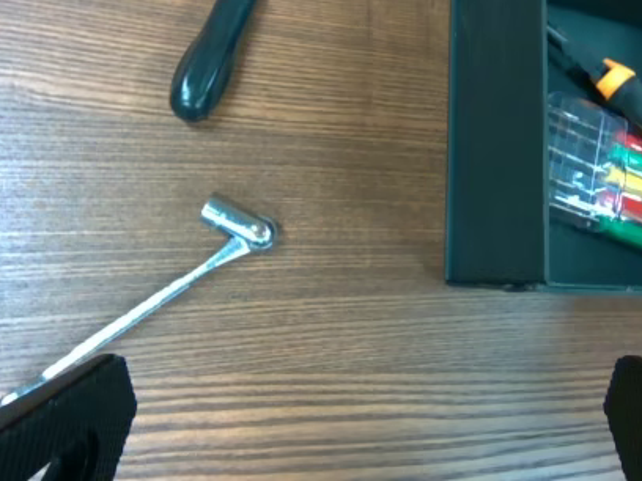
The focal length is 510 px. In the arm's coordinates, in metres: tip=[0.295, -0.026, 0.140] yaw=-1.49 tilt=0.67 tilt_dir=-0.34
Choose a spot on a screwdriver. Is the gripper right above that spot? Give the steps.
Screwdriver: at (206, 65)
Spot straight below the gripper: (270, 315)
Gap right in the image: about -0.035 m
Gap up in the image: about 0.111 m
Image right, in the arm's axes = (cos(yaw), sin(yaw)) = (cos(-1.49), sin(-1.49)) = (0.081, -0.997)
Image up, in the arm's axes = (-sin(yaw), cos(yaw)) = (0.997, 0.081)
Move = gap right * image right + gap up * image up = -0.035 * (0.081, -0.997) + 0.111 * (0.997, 0.081) = (0.108, 0.044) m
Goal = tip + move = (0.295, -0.026) + (0.108, 0.044) = (0.403, 0.018) m
Distance to move = sqrt(0.108^2 + 0.044^2) = 0.117 m
Lined up (within 0.02 m)? 0.117 >= 0.02, so no
